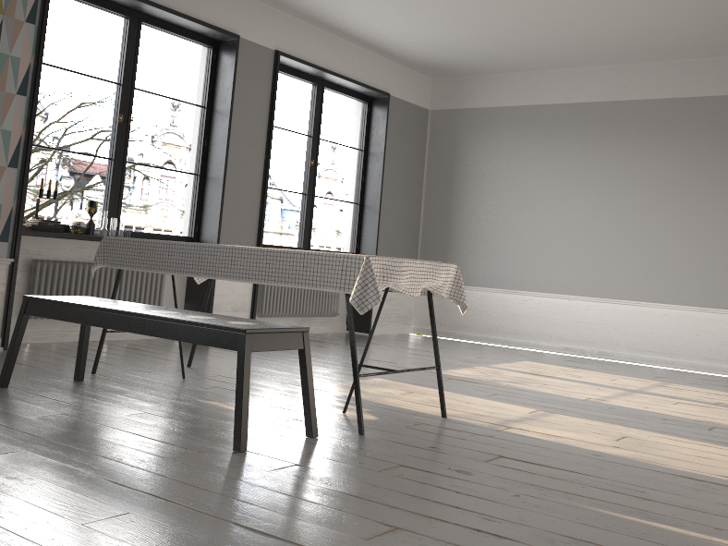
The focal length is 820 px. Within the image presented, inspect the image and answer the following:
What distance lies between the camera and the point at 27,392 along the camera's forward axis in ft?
13.4

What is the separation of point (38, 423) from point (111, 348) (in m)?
2.62

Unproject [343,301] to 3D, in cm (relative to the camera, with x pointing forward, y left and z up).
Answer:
(891, 22, -30)

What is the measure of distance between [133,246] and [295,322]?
3.85m

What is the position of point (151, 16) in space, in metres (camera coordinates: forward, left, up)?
(6.45, 1.70, 2.06)

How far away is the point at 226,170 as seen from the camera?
23.0ft

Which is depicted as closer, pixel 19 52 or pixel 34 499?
pixel 34 499

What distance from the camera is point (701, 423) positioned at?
4.68 m

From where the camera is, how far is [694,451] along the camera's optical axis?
386 centimetres

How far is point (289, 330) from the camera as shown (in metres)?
3.45

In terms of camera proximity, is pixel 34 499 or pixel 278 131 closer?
pixel 34 499

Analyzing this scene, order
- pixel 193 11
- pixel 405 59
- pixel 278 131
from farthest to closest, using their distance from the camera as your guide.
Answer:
pixel 278 131
pixel 405 59
pixel 193 11

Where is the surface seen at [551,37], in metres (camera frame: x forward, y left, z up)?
(7.43, -1.75, 2.20)

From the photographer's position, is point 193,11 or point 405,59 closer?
point 193,11

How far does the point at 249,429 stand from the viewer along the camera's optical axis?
3622 millimetres

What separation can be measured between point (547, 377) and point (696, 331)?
222 cm

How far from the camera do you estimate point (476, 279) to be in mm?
9087

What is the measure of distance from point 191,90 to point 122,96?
41828 millimetres

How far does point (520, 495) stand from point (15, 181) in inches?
162

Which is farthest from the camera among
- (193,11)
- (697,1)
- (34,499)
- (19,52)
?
(193,11)

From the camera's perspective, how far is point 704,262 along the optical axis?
7.65m

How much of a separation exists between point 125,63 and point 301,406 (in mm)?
3436

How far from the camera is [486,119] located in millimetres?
9070
